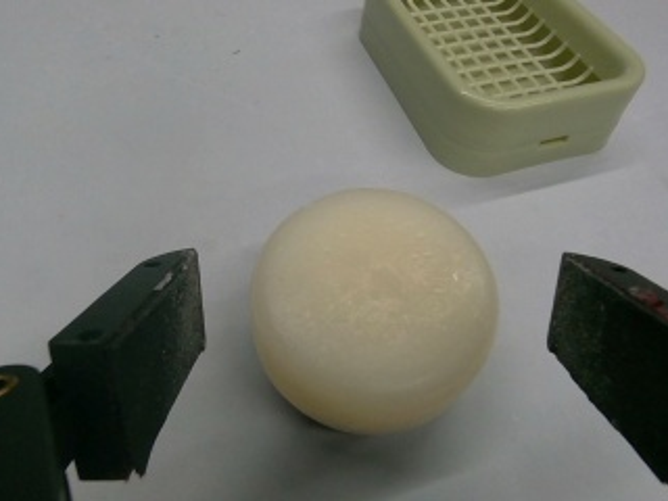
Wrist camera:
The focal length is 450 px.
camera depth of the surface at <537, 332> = 14.9 centimetres
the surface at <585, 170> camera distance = 19.1 centimetres
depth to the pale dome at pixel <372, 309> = 10.9 centimetres
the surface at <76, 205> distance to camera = 17.0 centimetres
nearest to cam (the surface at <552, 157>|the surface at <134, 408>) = the surface at <134, 408>
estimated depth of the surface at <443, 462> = 12.5 centimetres
